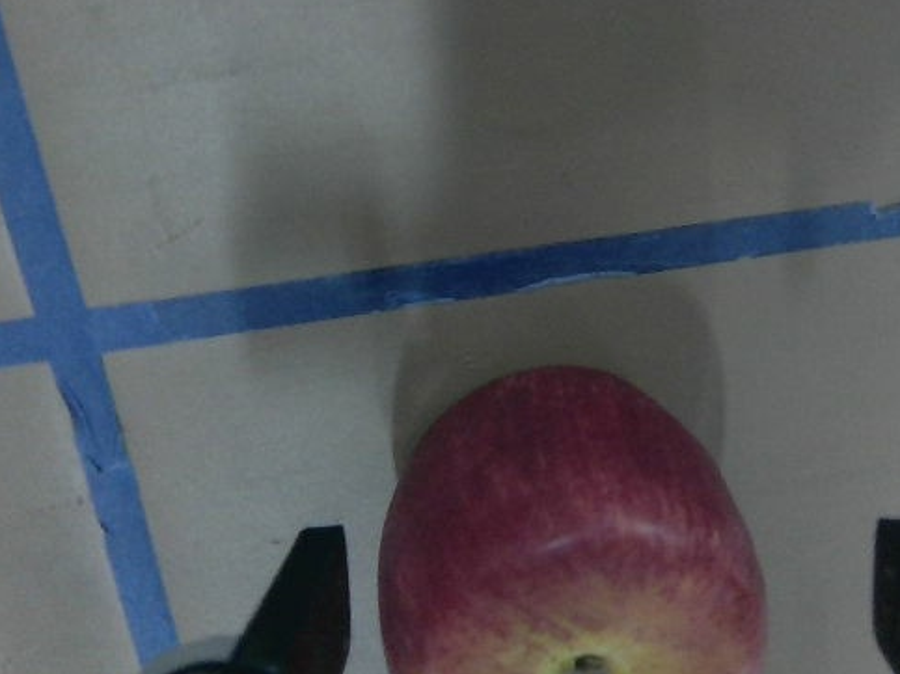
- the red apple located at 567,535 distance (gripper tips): 2 cm
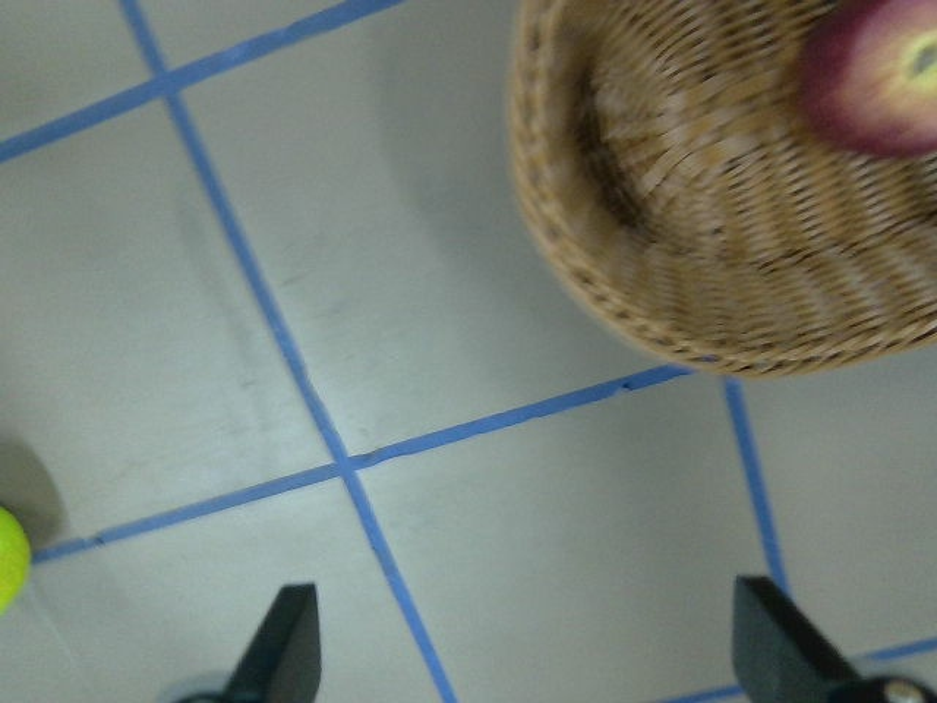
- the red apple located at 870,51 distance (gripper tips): 25 cm
